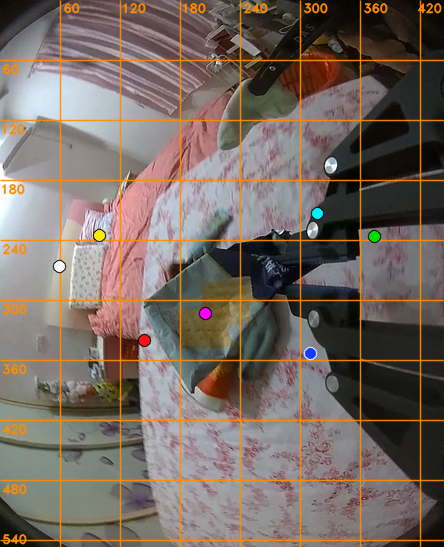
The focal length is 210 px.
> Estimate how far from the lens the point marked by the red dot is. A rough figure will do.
I'd estimate 43 cm.
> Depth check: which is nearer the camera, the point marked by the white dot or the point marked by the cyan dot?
It's the point marked by the cyan dot.
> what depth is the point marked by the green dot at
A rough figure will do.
Roughly 16 cm from the viewpoint.
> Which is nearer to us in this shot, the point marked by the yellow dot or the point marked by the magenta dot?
The point marked by the magenta dot, by the look of it.
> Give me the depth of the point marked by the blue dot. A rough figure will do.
It's 18 cm away.
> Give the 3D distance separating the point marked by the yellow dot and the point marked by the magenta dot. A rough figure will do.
Just about 232 cm.
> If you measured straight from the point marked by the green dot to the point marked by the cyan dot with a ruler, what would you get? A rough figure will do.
Close to 13 cm.
